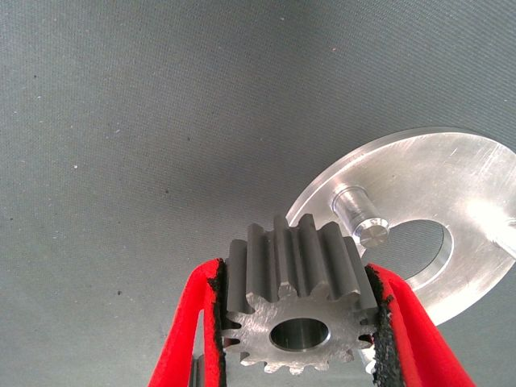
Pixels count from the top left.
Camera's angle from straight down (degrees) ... 30°
